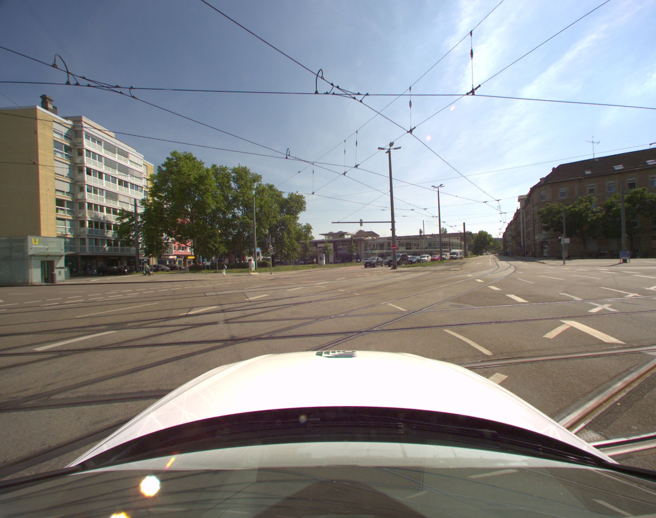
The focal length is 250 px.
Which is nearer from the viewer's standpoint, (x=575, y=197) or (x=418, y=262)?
(x=418, y=262)

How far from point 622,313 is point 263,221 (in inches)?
1748

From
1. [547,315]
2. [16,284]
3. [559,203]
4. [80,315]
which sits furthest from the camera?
[559,203]

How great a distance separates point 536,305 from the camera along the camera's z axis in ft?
23.0

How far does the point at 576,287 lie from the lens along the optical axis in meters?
9.67

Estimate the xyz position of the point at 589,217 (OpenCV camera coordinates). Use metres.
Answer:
(43.20, -6.63, 41.24)

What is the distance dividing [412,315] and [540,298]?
5.10 m

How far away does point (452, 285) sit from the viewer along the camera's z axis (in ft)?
39.3

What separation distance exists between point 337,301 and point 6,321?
1030 centimetres

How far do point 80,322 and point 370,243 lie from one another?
73227 millimetres

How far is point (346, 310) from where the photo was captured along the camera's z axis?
23.6ft

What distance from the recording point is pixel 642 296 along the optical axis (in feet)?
26.1

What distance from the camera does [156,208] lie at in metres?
38.1

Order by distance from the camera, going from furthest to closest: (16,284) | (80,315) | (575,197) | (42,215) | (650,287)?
(575,197)
(42,215)
(16,284)
(650,287)
(80,315)

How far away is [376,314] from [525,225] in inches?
3484

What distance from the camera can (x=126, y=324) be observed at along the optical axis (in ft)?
21.4

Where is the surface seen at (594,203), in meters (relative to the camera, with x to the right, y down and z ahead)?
(50.60, -10.25, 47.46)

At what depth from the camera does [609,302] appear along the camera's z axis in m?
6.98

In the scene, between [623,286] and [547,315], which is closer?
[547,315]

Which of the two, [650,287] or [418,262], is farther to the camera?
[418,262]

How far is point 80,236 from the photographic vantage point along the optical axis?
1476 inches

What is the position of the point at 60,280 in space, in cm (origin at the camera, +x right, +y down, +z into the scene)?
(-2611, 215, 2357)

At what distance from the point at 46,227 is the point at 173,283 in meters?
29.9
